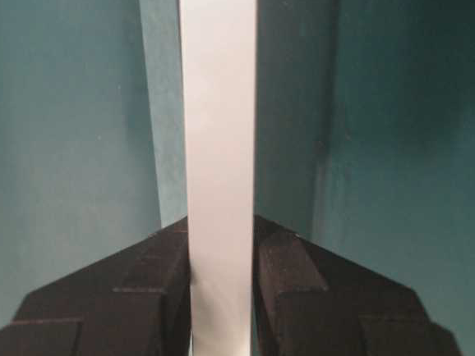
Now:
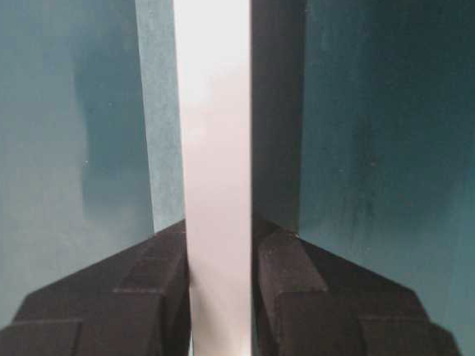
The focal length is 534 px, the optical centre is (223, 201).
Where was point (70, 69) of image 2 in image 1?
[82, 57]
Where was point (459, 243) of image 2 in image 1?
[431, 209]
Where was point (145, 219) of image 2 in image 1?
[150, 191]
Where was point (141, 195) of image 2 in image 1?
[147, 169]
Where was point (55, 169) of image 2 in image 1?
[70, 147]
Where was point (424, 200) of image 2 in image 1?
[398, 171]
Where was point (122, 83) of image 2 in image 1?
[129, 69]
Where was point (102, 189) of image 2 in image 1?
[112, 164]
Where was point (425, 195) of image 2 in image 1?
[399, 166]
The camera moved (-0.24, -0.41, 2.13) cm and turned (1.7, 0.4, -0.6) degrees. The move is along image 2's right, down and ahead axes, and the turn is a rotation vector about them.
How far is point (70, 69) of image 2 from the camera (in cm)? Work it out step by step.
In image 1: (82, 57)
Lens distortion: small
Without the rotation = (82, 57) rotated by (-1.7, -0.4, 0.6) degrees = (81, 72)
Disparity in x = 81 - 70 = 11 px
Pixels from centre = 81 - 223 = -142 px
Depth = (focal length · move right - pixels from centre · move ahead) / disparity = (534 · (-0.24) - (-142) · 2.13) / 11 = (-128.16 - (-302.46)) / 11 = 174.3 / 11 = 15.8 cm
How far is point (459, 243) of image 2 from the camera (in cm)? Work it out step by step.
In image 1: (431, 209)
Lens distortion: small
Without the rotation = (431, 209) rotated by (-1.7, -0.4, 0.6) degrees = (427, 227)
Disparity in x = 427 - 459 = -32 px
Pixels from centre = 427 - 223 = 204 px
Depth = (focal length · move right - pixels from centre · move ahead) / disparity = (534 · (-0.24) - 204 · 2.13) / (-32) = (-128.16 - 434.52) / (-32) = -562.68 / (-32) = 17.6 cm
